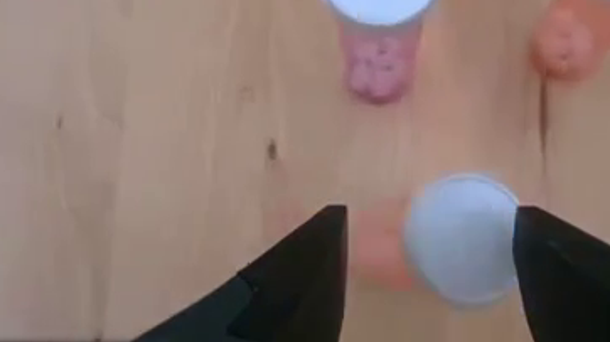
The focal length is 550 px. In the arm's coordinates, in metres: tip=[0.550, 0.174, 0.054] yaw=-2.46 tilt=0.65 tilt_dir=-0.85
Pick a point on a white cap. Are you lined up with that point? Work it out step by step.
White cap: at (460, 218)
Going straight down, the gripper lands at: (434, 227)
Offset right in the picture ≈ 0.005 m
Offset up in the picture ≈ 0.001 m
Picture right, in the arm's axes = (cos(yaw), sin(yaw)) = (cos(-2.46), sin(-2.46)) = (-0.777, -0.630)
Picture up, in the arm's axes = (-sin(yaw), cos(yaw)) = (0.630, -0.777)
Move = offset right * picture right + offset up * picture up = 0.005 * (-0.777, -0.630) + 0.001 * (0.630, -0.777) = (-0.003, -0.004) m
Target = tip + move = (0.550, 0.174) + (-0.003, -0.004) = (0.547, 0.170) m
Distance to move = sqrt((-0.003)^2 + (-0.004)^2) = 0.005 m
Lined up (within 0.02 m)? 0.005 < 0.02, so yes
